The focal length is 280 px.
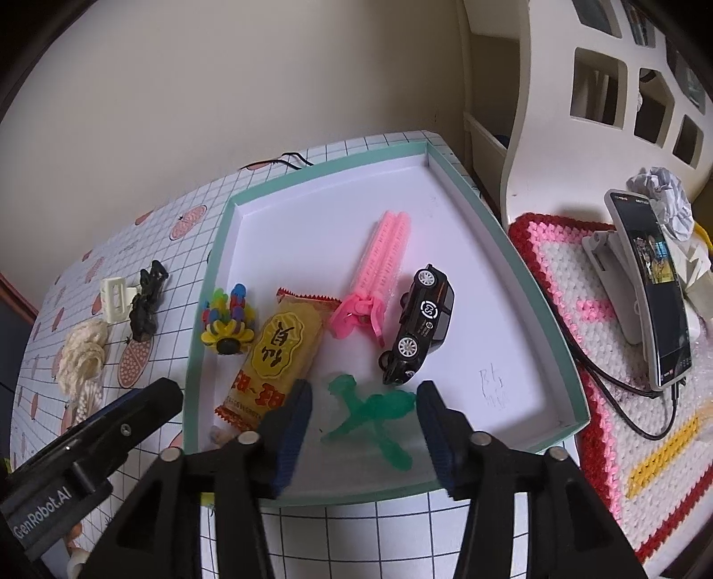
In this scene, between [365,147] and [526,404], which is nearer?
[526,404]

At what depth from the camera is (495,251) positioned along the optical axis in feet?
0.593

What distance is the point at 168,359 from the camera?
203mm

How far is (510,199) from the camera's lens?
204 mm

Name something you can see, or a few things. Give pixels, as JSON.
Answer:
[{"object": "stand", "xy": [615, 288]}, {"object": "crochet mat", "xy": [624, 400]}]

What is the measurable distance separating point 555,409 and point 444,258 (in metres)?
0.133

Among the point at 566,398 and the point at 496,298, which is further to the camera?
the point at 496,298

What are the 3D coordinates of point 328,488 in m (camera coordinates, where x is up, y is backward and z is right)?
(-0.099, -0.133, -0.019)

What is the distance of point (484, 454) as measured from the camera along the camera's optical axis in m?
0.068

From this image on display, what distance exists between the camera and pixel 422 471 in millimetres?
129

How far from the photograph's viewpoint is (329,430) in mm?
151

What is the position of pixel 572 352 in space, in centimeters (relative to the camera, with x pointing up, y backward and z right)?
(-2.6, -14.6, 14.5)

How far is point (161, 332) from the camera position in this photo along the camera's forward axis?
0.730 ft

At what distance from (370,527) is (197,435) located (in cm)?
12.1

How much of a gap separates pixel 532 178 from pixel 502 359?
162 millimetres

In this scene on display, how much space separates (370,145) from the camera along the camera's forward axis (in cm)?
33.1

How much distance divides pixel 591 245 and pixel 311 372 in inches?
10.63

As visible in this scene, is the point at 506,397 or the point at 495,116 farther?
the point at 495,116
